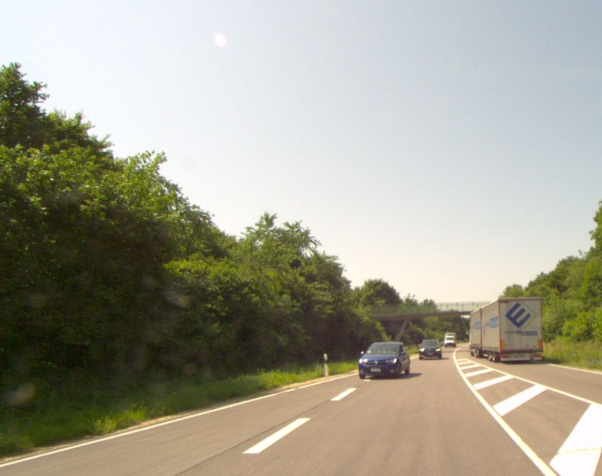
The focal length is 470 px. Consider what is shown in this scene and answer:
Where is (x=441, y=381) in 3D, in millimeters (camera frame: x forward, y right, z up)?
(17774, 5622, -5636)

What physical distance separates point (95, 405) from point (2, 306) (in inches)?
129

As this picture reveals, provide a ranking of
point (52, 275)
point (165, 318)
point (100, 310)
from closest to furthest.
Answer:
1. point (52, 275)
2. point (100, 310)
3. point (165, 318)

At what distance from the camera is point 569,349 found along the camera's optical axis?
28972 mm

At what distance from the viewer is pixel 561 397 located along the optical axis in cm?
1094

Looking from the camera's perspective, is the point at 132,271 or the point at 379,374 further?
the point at 379,374

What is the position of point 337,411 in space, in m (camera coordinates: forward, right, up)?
(11.07, 0.86, -4.16)

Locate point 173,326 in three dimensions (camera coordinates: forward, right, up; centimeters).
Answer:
(1978, -468, -356)

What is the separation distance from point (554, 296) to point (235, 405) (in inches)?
1480

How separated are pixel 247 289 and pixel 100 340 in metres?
8.59

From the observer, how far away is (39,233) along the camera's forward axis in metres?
14.6

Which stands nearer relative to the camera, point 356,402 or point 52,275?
point 356,402

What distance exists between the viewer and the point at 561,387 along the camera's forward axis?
1331 centimetres

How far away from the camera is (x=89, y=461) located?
26.1 ft

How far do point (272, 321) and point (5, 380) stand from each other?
42.1ft

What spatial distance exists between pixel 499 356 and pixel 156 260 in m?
19.8

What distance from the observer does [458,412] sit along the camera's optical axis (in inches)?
387

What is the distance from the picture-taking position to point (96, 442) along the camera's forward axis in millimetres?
10054

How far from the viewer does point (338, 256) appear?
40458 mm

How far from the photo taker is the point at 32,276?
1458 centimetres

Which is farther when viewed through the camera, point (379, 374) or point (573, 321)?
point (573, 321)

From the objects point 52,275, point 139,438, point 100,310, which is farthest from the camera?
point 100,310

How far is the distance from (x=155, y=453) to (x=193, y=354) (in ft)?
43.0
